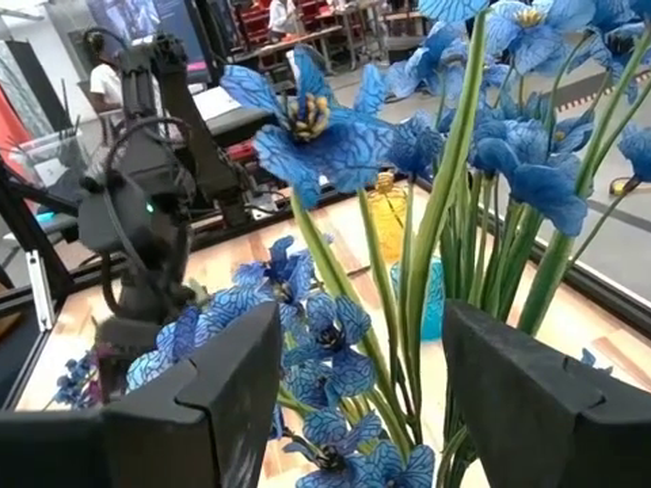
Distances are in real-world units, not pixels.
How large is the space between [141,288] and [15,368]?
115.2cm

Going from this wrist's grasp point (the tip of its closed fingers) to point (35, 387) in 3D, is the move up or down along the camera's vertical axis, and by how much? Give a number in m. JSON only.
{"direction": "down", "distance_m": 0.187}

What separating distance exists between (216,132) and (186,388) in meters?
1.21

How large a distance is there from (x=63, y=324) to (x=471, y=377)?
0.83 m

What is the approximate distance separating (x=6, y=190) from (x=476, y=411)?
875 mm

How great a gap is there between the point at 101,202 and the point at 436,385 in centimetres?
37.4

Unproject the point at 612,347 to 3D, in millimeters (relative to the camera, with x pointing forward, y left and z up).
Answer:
(448, -295, -107)

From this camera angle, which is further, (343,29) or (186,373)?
(343,29)

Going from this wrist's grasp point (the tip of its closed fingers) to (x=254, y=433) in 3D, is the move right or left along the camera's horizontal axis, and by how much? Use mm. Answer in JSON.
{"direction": "left", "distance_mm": 23}

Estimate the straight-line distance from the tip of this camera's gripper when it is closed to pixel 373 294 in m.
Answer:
0.52

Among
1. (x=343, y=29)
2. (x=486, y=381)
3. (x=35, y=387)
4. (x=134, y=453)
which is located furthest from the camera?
(x=343, y=29)

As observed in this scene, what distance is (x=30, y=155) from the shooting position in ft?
3.76

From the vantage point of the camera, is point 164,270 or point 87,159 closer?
point 164,270

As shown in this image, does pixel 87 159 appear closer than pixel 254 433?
No

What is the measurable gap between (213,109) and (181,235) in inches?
38.10

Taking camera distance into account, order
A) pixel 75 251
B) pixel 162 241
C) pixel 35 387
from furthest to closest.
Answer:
pixel 75 251, pixel 35 387, pixel 162 241

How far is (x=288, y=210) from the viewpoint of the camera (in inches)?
35.54

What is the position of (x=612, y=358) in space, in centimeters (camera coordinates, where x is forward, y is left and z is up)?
(43.6, -28.8, -11.5)

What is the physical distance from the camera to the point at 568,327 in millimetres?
486

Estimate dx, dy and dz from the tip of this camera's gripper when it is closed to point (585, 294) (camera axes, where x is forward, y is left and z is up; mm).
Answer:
(410, -299, -41)

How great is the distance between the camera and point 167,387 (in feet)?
0.20

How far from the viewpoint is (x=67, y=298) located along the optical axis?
2.752ft

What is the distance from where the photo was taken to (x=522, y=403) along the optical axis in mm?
75

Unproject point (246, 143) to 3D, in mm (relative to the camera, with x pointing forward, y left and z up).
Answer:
(1248, 226, 288)

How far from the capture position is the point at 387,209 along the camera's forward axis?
0.66 metres

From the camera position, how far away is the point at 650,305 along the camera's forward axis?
461 mm

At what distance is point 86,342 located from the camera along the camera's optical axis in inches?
27.15
